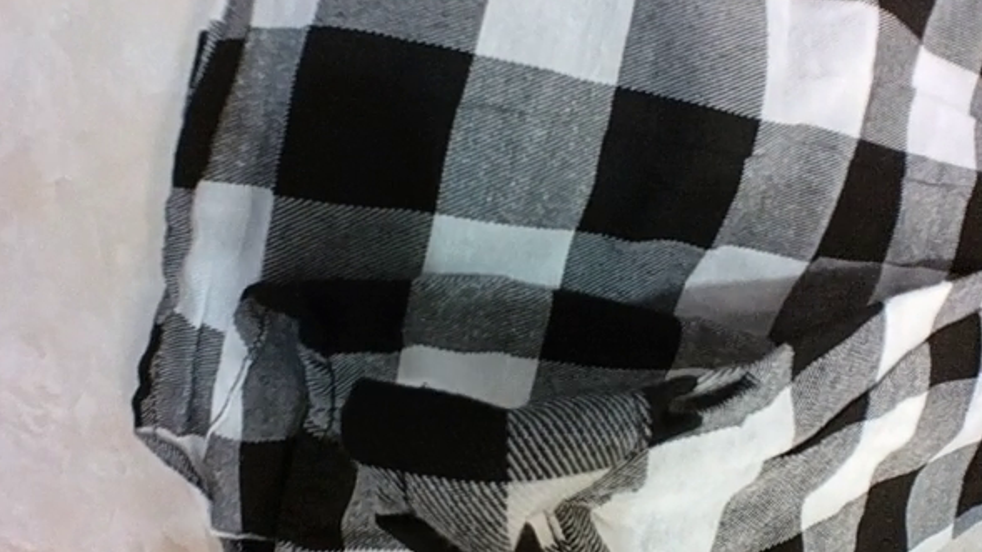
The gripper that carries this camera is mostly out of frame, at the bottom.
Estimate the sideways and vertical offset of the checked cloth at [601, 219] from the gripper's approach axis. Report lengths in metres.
right: 0.027 meters, then up: 0.033 meters

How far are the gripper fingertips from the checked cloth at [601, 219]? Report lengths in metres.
0.086 meters

